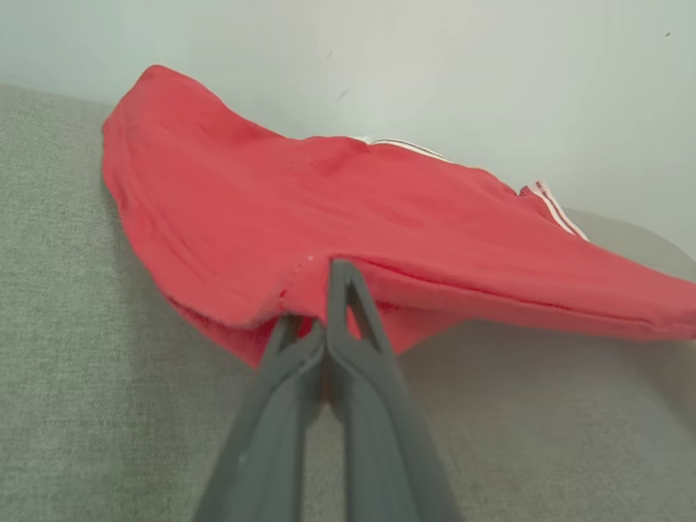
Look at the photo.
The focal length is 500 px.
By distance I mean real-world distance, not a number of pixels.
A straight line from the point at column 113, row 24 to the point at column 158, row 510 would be 0.435 m long.
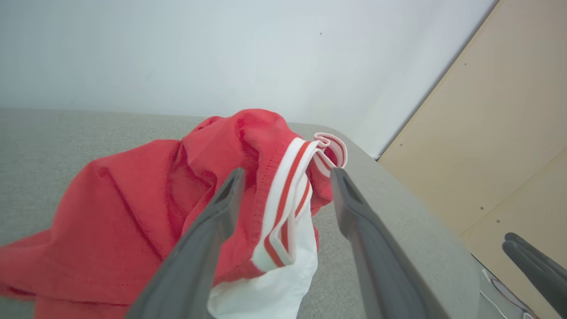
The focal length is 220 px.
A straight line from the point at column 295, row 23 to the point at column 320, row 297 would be 0.576 m long.
